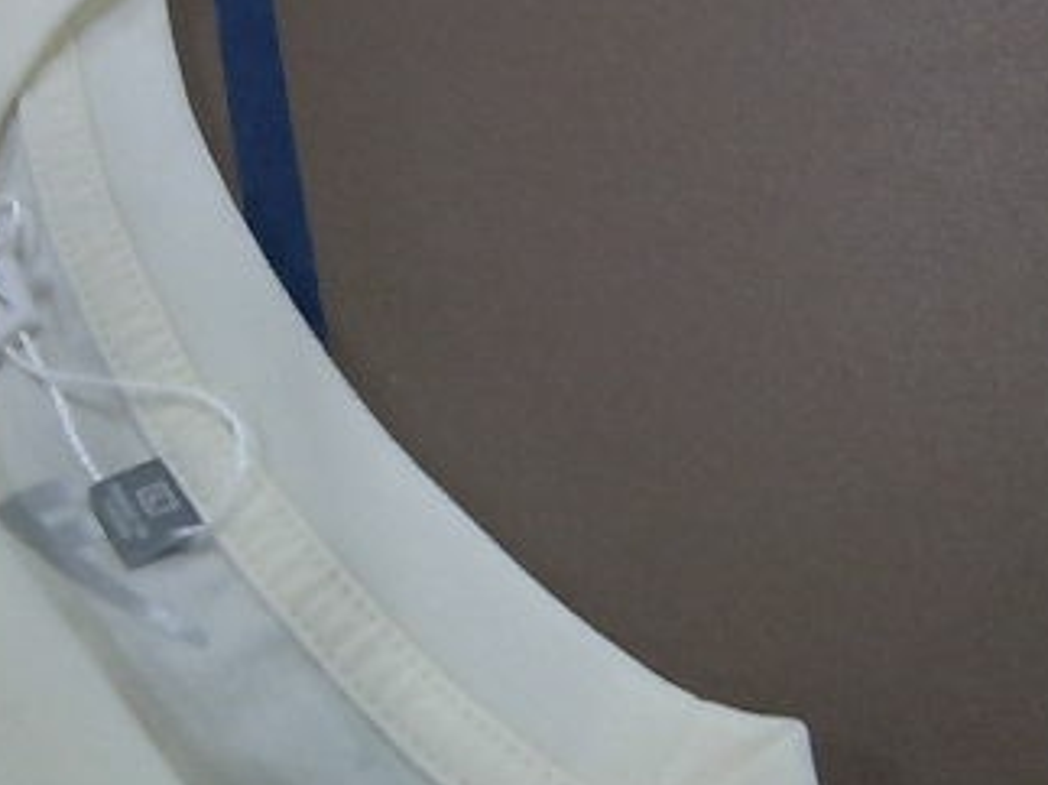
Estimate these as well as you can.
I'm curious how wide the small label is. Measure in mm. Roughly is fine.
13
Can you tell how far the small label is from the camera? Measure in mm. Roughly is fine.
225
